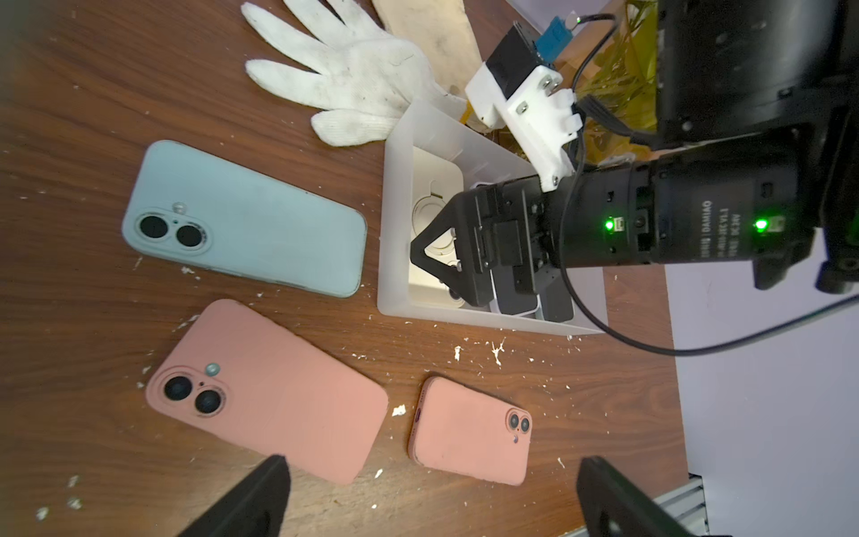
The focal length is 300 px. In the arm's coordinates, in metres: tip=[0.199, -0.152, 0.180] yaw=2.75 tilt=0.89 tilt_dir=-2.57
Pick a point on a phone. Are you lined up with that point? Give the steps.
Phone: pixel (210, 215)
Spot straight below the gripper: (304, 397)
Offset right in the image ≈ -0.074 m
Offset up in the image ≈ 0.118 m
Image right, in the arm's axes = (cos(yaw), sin(yaw)) = (cos(2.75), sin(2.75)) = (-0.924, 0.382)
Image up, in the arm's axes = (-sin(yaw), cos(yaw)) = (-0.382, -0.924)
Move = offset right × image right + offset up × image up = -0.074 × (-0.924, 0.382) + 0.118 × (-0.382, -0.924) = (0.023, -0.137) m
New position = tip + move = (0.199, -0.152) + (0.023, -0.137) = (0.222, -0.289) m
Length of the move = √(0.023² + (-0.137)²) = 0.139 m
Lined up (within 0.02 m)? 0.139 ≥ 0.02, so no
